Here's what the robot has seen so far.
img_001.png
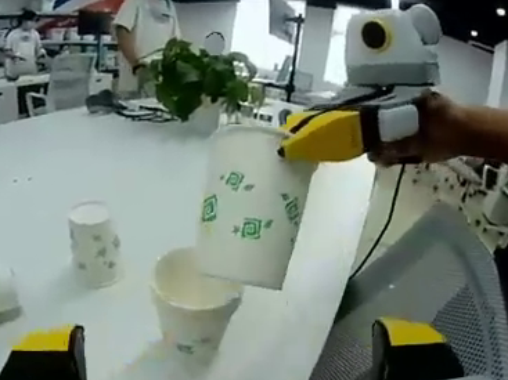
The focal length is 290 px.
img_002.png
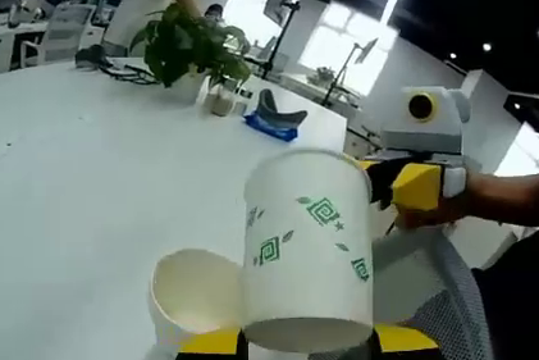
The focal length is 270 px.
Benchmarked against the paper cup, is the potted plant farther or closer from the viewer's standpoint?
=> farther
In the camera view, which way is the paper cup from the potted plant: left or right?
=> right
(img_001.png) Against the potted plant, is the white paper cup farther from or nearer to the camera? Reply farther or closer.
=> closer
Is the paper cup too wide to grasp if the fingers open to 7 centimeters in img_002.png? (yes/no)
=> no
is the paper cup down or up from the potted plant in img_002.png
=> down
